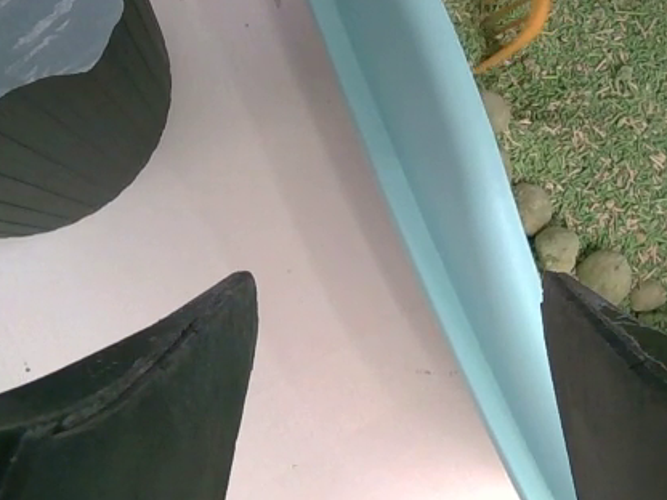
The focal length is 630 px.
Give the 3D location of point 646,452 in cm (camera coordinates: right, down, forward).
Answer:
(4.3, 2.8, 8.3)

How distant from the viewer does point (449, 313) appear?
28.9 cm

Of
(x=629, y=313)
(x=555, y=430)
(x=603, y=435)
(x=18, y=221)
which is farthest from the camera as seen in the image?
(x=629, y=313)

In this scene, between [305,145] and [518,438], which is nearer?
[518,438]

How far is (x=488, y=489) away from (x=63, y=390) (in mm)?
339

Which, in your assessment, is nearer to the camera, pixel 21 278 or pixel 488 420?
pixel 488 420

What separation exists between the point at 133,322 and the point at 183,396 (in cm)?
29.3

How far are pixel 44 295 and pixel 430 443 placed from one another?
9.53 inches

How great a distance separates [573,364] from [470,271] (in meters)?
0.149

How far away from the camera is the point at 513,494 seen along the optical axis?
0.374 m

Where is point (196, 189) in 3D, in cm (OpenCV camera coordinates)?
(-8.2, -3.7, 39.0)

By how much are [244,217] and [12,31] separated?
232 mm

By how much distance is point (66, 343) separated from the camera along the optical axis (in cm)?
38.1

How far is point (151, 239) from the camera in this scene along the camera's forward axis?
0.387 m

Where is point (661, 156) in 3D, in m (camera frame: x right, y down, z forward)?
(0.209, -0.059, 0.374)

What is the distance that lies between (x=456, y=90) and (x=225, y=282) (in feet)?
0.457

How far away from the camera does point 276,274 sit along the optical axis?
0.386 m

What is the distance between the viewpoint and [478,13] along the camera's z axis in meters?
0.369

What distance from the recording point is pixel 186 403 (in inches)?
4.20

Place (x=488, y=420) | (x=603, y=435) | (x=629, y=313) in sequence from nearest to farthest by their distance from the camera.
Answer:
(x=603, y=435) → (x=488, y=420) → (x=629, y=313)

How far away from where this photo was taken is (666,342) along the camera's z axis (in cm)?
9.5

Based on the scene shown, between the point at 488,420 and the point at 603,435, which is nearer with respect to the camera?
the point at 603,435

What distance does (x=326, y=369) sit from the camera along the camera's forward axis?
381mm
